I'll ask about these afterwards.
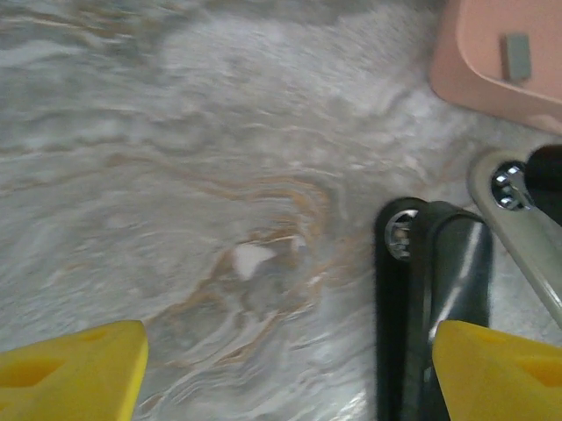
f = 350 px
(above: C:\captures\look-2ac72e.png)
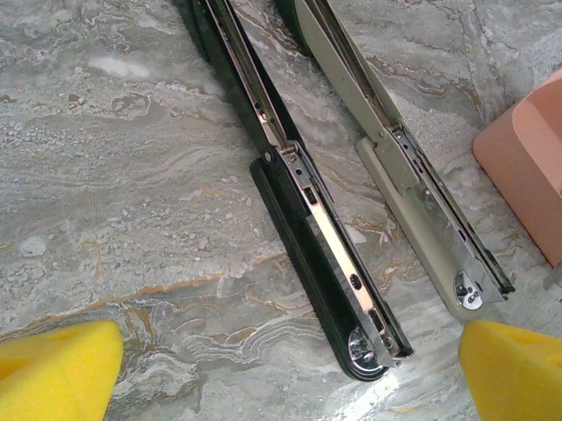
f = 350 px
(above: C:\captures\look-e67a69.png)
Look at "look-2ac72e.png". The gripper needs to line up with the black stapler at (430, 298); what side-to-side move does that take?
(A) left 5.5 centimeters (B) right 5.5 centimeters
(B)
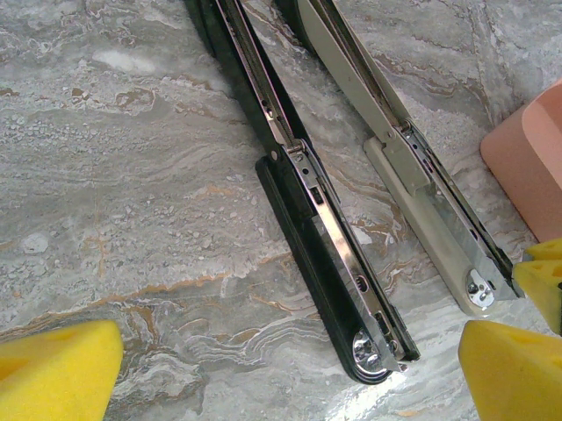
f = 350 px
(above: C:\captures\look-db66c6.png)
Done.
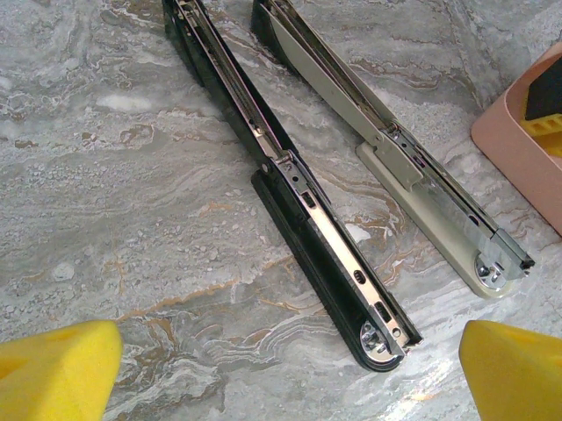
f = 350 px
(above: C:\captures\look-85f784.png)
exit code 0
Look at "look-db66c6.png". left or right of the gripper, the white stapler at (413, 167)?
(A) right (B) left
(A)
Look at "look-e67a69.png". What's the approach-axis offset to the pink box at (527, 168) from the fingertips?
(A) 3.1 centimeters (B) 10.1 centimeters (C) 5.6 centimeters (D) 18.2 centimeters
(D)
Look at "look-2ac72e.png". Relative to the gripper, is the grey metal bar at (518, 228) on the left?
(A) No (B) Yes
(A)
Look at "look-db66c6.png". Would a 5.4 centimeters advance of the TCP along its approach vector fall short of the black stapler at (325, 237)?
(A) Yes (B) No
(A)
